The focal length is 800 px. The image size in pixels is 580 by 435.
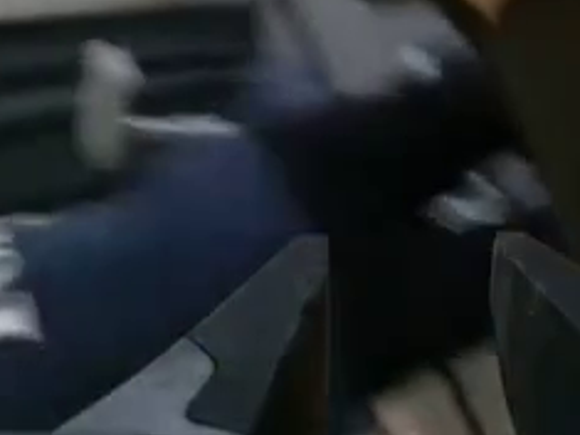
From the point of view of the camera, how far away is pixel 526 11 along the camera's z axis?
0.382m

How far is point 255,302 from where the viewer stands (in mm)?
84

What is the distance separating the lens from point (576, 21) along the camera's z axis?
35.6cm

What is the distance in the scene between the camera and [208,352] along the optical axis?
72 mm

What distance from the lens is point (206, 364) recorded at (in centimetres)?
7.0

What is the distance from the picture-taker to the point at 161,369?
2.75 inches

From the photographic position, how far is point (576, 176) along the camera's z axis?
0.380 m

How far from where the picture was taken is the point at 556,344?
81 millimetres
